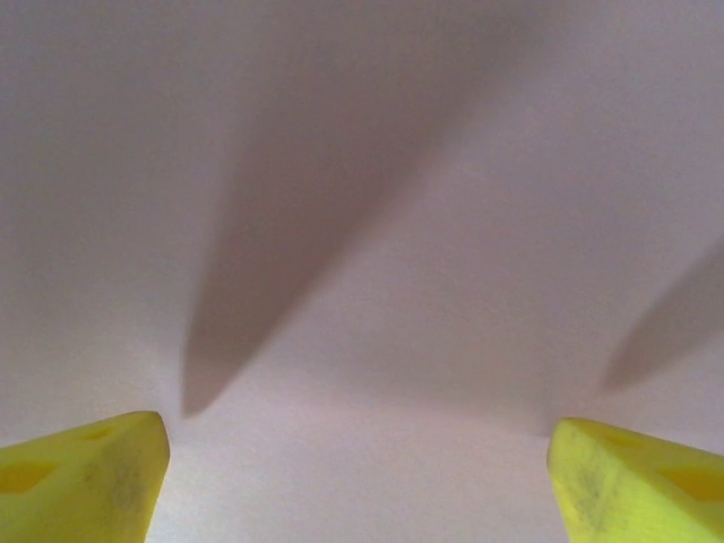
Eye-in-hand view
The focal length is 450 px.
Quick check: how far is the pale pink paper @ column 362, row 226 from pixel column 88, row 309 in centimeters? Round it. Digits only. 6
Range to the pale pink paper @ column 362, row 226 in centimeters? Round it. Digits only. 8
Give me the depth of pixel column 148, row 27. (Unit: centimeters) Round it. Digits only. 7
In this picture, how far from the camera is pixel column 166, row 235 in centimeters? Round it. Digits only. 8
